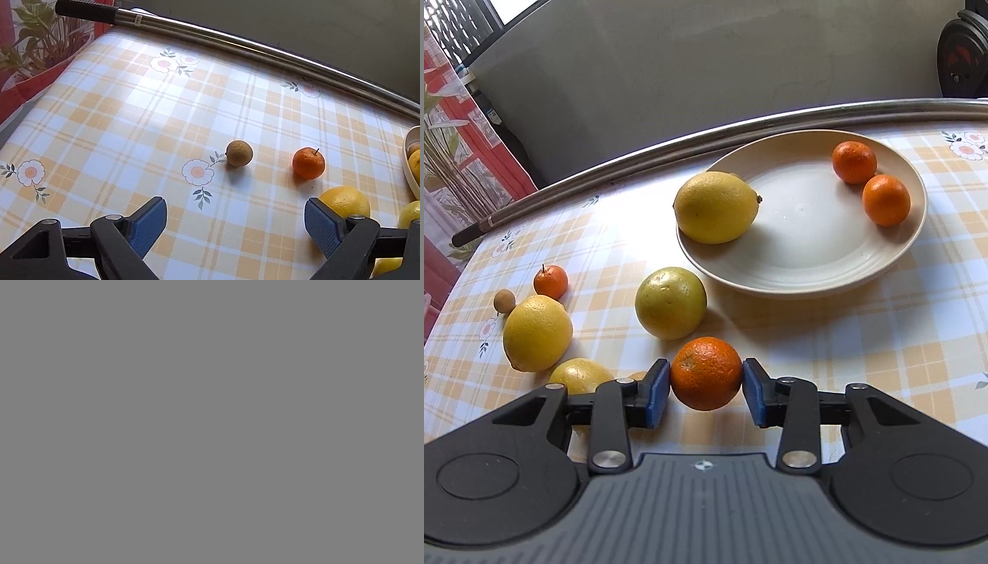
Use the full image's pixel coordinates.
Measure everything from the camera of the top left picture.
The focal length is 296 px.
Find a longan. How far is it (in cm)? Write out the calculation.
Position in the image: (239, 154)
Edges: (225, 154), (253, 154)
Size in pixels = 253 - 225 = 28 px
True size ≈ 2.8 cm
Depth = focal length × true size / size in pixels = 296 × 2.8 / 28 = 29.6 cm
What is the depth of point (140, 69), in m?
0.370
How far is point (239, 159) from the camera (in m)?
0.289
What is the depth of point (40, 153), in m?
0.250
